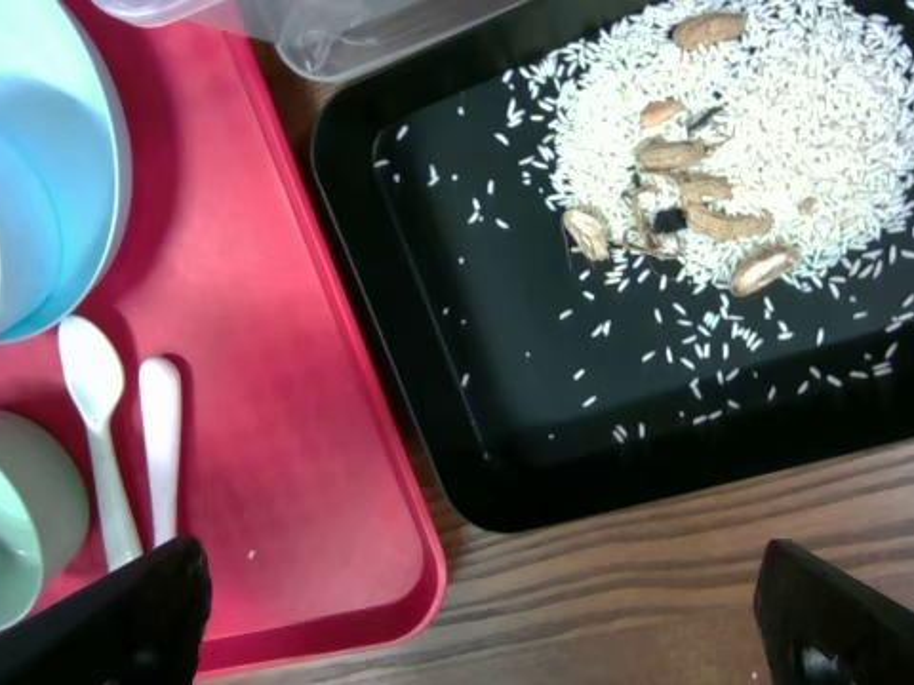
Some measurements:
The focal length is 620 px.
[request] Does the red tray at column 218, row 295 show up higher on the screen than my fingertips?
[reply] Yes
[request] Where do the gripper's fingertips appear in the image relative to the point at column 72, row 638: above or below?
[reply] Above
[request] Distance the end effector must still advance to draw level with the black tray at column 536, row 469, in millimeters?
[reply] Roughly 162 mm
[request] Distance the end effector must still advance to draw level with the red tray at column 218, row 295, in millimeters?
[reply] Roughly 201 mm
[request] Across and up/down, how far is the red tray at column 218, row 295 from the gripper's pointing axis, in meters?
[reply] Left: 0.126 m / down: 0.030 m
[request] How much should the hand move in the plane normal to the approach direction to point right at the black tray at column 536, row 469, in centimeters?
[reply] Right: 2.4 cm / down: 10.0 cm
